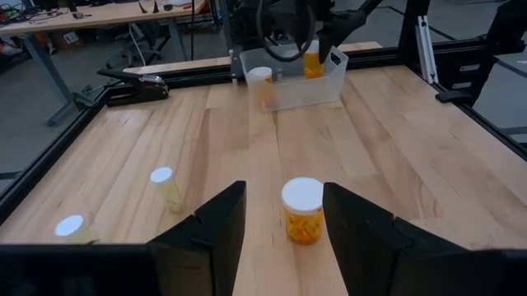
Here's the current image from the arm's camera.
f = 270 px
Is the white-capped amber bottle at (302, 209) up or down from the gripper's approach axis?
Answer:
down
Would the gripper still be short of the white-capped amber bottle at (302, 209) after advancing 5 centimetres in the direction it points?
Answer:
yes
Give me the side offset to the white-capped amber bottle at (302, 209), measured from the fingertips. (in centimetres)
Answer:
right: 2.5 centimetres
